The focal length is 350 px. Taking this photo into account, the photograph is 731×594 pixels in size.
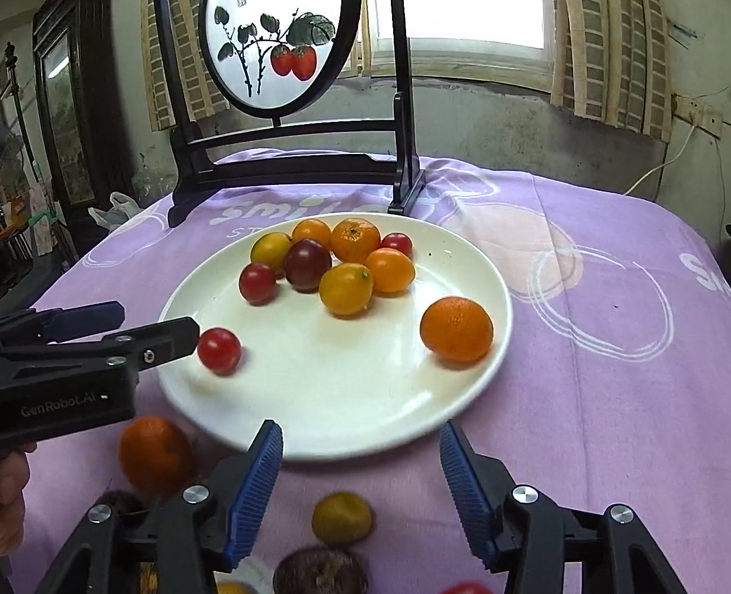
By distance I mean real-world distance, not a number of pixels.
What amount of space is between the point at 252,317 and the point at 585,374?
0.251 meters

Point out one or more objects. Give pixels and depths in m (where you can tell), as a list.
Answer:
- yellow tomato (342, 518): 0.130 m
- painted screen (279, 34)
- lone mandarin (457, 329): 0.189 m
- brown wrinkled fruit (320, 585): 0.105 m
- purple cloth (643, 435): 0.153 m

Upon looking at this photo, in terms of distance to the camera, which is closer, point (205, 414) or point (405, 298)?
point (205, 414)

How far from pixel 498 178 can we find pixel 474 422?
0.375 meters

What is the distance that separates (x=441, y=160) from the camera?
0.503 meters

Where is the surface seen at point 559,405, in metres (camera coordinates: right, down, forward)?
(0.121, 0.064, 0.184)

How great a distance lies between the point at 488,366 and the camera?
0.578ft

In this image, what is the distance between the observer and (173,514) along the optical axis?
2.36 inches

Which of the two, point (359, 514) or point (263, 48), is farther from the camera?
point (263, 48)

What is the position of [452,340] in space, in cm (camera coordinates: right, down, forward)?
(4.9, 2.4, 19.0)

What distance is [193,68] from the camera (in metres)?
0.862

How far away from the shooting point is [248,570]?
124 mm

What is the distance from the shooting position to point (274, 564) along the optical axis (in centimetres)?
12.7

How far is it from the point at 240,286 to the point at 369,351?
0.121 meters

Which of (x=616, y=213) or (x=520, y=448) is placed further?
(x=616, y=213)

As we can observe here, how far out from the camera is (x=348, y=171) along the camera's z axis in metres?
0.423

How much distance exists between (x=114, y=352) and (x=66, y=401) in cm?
2.6

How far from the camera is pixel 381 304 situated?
0.874 ft
